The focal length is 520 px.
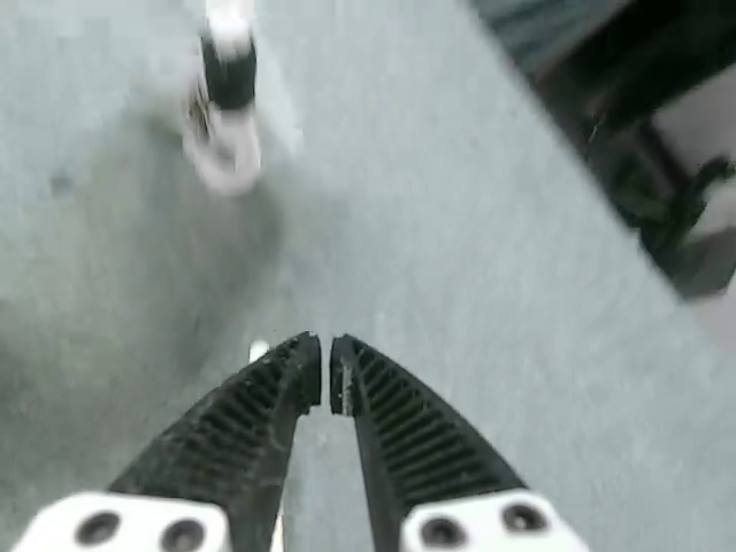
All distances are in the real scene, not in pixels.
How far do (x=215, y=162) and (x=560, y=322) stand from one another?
12.10 inches

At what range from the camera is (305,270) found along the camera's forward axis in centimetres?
36.7

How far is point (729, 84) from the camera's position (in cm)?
140.9

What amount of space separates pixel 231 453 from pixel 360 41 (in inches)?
16.34

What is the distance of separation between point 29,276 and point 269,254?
141mm

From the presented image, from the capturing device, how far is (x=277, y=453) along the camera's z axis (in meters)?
0.102

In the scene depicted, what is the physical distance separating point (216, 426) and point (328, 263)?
28.0cm

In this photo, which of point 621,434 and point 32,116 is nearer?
point 32,116

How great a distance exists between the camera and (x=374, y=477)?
96 mm

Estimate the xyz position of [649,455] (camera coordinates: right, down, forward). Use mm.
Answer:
(245, 157, 446)

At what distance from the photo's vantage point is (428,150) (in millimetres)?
438

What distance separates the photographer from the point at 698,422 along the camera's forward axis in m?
0.480

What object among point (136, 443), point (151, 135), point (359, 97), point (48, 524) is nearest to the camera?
point (48, 524)

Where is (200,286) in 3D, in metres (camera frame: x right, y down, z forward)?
(-0.104, 0.010, 0.337)

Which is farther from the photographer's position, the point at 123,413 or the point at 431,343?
the point at 431,343

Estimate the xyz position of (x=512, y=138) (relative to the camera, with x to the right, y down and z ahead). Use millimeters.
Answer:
(138, -122, 479)

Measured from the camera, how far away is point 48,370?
29.3 centimetres

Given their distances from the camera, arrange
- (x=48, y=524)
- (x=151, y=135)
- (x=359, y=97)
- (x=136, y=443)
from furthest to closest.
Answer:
(x=359, y=97), (x=151, y=135), (x=136, y=443), (x=48, y=524)

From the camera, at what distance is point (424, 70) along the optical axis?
45.9cm

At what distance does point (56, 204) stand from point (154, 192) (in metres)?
0.056

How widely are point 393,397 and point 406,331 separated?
10.93 inches

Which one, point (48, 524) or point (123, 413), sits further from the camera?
point (123, 413)

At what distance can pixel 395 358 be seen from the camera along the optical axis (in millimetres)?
377
